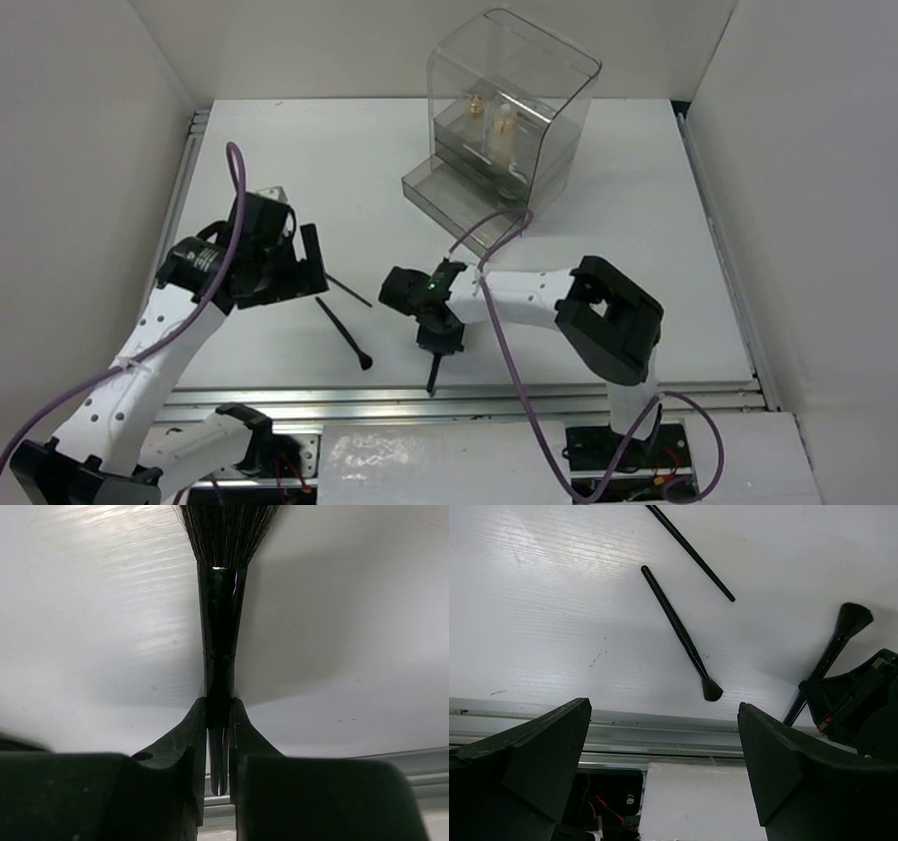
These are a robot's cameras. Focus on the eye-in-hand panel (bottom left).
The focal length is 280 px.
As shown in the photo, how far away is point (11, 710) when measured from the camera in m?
0.16

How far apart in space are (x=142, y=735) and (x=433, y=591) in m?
0.16

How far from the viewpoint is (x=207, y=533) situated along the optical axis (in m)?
0.09

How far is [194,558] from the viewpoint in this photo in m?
0.11

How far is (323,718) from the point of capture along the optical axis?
0.15 m

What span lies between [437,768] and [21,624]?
24.8 cm

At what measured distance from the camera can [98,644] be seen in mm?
129

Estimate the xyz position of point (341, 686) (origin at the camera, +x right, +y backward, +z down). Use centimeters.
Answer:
(5.6, -13.8, 0.8)

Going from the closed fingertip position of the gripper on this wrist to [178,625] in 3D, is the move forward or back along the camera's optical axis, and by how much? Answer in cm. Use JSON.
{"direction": "back", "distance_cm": 2.7}

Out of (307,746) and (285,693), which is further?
(307,746)

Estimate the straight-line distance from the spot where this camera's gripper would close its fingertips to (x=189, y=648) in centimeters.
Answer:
3.9

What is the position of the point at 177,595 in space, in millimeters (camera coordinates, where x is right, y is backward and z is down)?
(-22, -115, -32)

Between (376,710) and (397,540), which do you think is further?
(376,710)

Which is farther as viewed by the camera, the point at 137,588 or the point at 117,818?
the point at 137,588

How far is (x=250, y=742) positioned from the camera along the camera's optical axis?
87mm

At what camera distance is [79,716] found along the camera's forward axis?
15.6 cm

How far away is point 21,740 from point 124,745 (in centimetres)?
6.5

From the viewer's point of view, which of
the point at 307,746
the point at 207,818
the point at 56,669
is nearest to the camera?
the point at 56,669

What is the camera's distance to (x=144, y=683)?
141 mm

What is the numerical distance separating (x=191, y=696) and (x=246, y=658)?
0.04 m

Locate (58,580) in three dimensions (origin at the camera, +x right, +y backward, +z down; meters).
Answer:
(-0.071, -0.113, -0.038)

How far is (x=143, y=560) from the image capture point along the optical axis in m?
0.11

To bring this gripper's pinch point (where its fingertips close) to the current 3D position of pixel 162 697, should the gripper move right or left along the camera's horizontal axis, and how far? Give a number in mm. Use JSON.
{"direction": "left", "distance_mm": 30}

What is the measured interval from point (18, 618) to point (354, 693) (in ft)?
0.54

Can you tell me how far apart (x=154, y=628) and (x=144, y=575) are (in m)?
0.02

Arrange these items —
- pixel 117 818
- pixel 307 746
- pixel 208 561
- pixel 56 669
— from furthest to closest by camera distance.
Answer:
pixel 307 746 → pixel 56 669 → pixel 208 561 → pixel 117 818

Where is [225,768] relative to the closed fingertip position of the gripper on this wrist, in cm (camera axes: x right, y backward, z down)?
(0.3, -0.2, 3.4)
